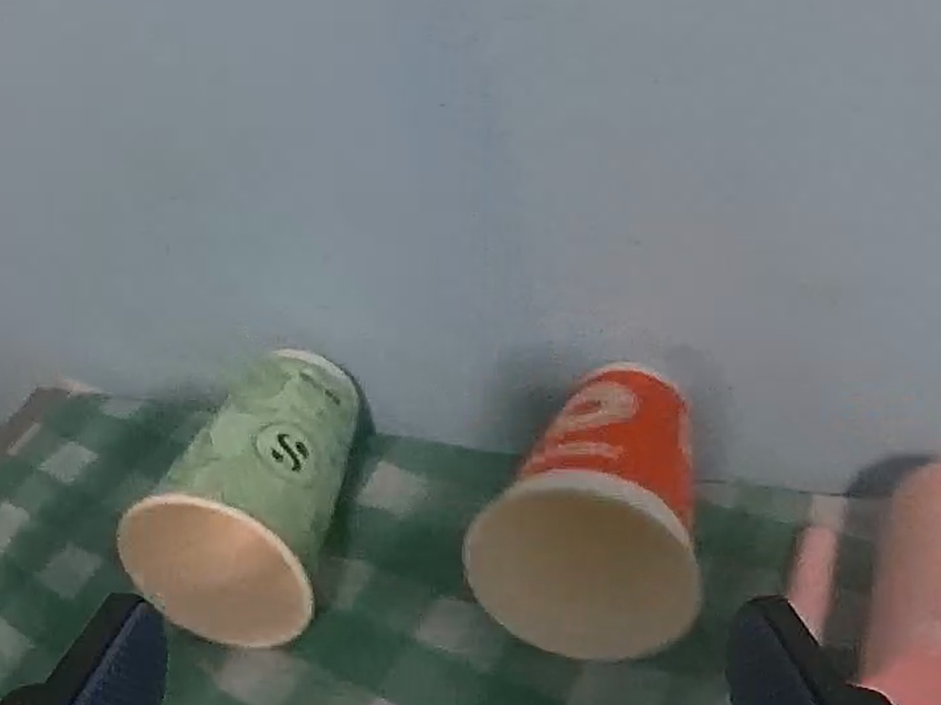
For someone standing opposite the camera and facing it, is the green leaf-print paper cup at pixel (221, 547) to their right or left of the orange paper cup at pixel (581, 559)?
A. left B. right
B. right
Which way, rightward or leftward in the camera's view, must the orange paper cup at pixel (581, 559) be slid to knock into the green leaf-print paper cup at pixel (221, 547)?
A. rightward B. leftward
B. leftward
